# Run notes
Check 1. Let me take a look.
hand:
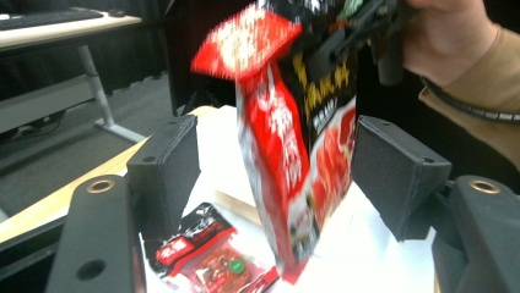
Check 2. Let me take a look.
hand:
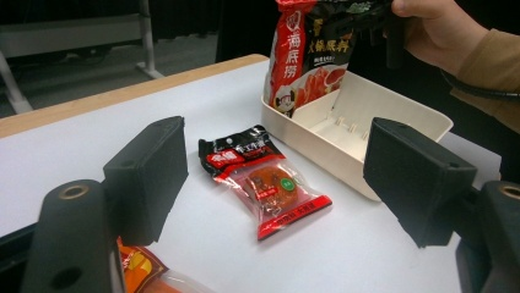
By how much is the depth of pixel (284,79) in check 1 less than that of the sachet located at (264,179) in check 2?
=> 15.3cm
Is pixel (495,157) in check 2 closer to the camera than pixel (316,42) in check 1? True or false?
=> False
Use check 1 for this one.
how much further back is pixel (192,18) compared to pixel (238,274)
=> Roughly 110.1cm
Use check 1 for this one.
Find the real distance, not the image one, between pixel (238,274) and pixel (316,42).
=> Roughly 26.4cm
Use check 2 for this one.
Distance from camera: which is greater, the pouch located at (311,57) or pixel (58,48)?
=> Pixel (58,48)
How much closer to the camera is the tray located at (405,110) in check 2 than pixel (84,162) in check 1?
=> 116.5cm
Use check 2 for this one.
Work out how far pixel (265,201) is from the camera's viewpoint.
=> Roughly 28.4cm
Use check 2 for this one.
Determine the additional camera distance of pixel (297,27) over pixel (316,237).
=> Roughly 4.7cm
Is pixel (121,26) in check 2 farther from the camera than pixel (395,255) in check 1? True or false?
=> True
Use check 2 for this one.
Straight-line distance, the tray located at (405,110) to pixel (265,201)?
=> Roughly 25.5cm
